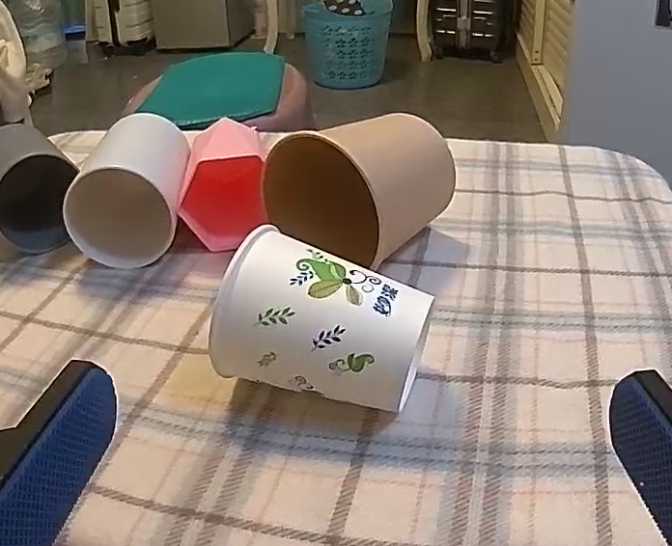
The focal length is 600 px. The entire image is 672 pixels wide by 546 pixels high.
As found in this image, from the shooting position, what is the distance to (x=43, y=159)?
0.366 metres

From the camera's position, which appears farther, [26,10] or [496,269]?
[26,10]

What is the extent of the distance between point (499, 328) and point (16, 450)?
10.14 inches

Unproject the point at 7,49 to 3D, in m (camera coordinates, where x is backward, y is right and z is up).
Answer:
(-1.517, -1.012, 0.642)

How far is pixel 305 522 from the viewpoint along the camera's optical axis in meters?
0.216

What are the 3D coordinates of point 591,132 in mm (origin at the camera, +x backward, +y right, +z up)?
(-1380, 647, 345)

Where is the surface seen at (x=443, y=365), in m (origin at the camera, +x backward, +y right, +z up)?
(-0.283, 0.051, -0.045)

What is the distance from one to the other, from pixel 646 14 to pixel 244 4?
2.084 m

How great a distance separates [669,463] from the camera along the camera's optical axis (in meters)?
0.083

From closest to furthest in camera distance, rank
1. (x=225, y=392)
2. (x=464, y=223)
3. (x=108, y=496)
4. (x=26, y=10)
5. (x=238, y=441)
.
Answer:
(x=108, y=496) < (x=238, y=441) < (x=225, y=392) < (x=464, y=223) < (x=26, y=10)

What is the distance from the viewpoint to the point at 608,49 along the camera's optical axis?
124.1 cm

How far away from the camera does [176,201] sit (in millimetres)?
347

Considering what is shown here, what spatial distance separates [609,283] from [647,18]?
46.71 inches

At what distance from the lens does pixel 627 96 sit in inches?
51.29

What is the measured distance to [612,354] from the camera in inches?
10.88

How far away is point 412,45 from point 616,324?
257.4 centimetres

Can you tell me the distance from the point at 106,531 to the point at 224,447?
0.064 m

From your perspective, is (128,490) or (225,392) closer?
(128,490)

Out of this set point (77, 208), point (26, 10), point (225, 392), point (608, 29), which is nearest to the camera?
point (225, 392)

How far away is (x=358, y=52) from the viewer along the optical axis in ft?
6.729

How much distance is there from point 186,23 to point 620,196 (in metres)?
2.673

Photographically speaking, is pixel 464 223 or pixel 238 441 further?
pixel 464 223

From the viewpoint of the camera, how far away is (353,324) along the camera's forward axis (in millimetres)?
233
